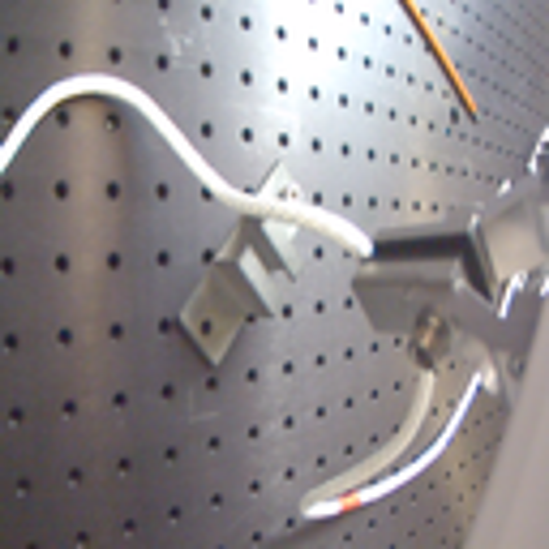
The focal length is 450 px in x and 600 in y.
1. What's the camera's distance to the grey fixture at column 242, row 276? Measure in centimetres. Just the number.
21.3
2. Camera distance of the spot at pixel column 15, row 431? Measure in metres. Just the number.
0.171
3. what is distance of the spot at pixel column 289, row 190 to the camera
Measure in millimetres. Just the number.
247
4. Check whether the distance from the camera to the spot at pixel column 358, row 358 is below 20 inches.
Yes.
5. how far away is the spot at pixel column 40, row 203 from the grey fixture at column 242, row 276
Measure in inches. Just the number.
3.8
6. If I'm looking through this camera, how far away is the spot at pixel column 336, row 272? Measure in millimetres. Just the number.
280
